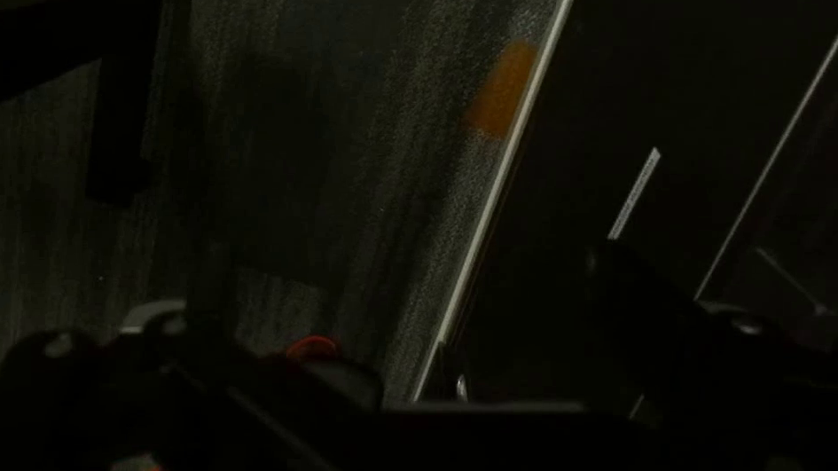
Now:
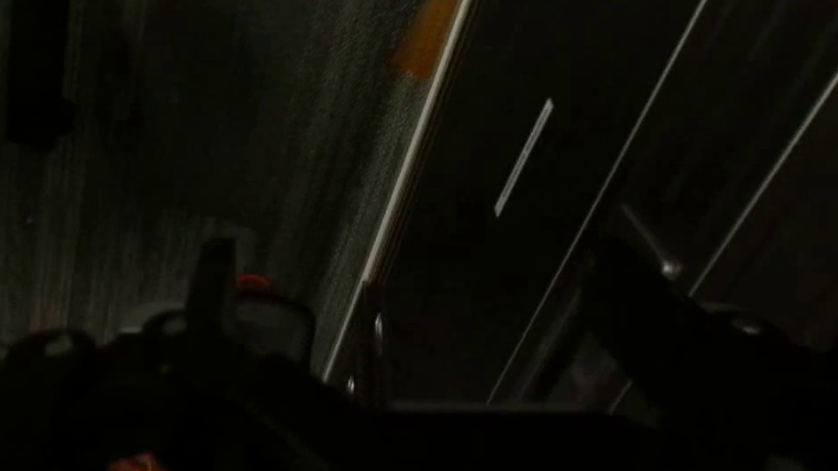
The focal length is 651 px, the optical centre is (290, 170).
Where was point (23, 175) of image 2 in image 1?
[98, 232]
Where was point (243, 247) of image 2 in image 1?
[311, 307]
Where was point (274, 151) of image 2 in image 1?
[344, 209]
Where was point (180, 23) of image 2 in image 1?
[255, 84]
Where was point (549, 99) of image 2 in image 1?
[654, 149]
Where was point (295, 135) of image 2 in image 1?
[366, 193]
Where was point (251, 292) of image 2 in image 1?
[318, 354]
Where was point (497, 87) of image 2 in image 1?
[592, 138]
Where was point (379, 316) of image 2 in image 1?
[461, 378]
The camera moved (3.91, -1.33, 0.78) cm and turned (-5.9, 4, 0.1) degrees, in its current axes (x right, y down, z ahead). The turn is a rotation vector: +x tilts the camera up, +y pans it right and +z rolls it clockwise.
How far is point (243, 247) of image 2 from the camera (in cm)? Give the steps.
In image 1: (311, 307)
Lens distortion: small
With the camera's turn undone = (311, 307) rotated by (5.9, -4, -0.1) degrees = (266, 238)
Shift in x = 266 − 243 = 23 px
Pixels from centre = 266 − 290 = -24 px
Depth = (focal length × move right − pixels from centre × move ahead) ÷ shift = (651 × 3.91 − (-24) × 0.78) ÷ 23 = (2545.41 − (-18.72)) ÷ 23 = 2564.13 ÷ 23 = 111.5 cm
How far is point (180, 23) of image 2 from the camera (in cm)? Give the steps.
In image 1: (255, 84)
Lens distortion: small
With the camera's turn undone = (255, 84) rotated by (5.9, -4, -0.1) degrees = (208, 14)
Shift in x = 208 − 180 = 28 px
Pixels from centre = 208 − 290 = -82 px
Depth = (focal length × move right − pixels from centre × move ahead) ÷ shift = (651 × 3.91 − (-82) × 0.78) ÷ 28 = (2545.41 − (-63.96)) ÷ 28 = 2609.37 ÷ 28 = 93.2 cm
